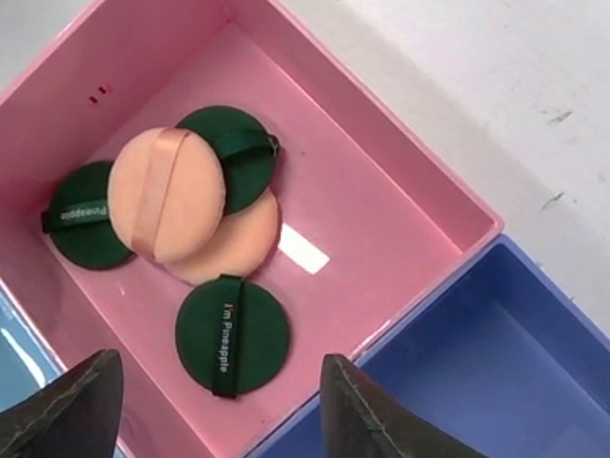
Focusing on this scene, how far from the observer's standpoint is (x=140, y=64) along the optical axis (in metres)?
0.28

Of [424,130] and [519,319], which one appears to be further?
[424,130]

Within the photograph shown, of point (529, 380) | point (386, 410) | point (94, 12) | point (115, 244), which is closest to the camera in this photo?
point (386, 410)

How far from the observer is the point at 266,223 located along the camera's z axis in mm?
280

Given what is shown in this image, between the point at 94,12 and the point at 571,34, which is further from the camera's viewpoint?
the point at 571,34

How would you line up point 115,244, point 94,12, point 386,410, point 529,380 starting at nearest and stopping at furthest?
point 386,410 → point 94,12 → point 529,380 → point 115,244

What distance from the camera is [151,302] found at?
0.29m

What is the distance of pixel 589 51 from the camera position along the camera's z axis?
0.30m

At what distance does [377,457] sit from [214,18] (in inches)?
9.90

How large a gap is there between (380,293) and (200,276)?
0.08 metres

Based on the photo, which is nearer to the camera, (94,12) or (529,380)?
(94,12)

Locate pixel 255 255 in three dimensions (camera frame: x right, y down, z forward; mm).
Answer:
(-22, 12, 278)

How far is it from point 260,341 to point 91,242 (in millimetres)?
94

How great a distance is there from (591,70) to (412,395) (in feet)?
0.53

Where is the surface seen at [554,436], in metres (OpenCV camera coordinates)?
(0.101, 0.085, 0.263)

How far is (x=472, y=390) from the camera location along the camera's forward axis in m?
0.27

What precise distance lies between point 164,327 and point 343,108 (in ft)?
0.41

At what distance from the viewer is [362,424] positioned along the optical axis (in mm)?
97

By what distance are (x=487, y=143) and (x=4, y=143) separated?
207 millimetres

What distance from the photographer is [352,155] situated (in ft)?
0.96

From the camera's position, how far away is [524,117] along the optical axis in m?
0.29

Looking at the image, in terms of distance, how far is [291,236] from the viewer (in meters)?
0.29

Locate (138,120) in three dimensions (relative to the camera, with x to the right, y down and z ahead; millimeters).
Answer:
(-81, -52, 309)
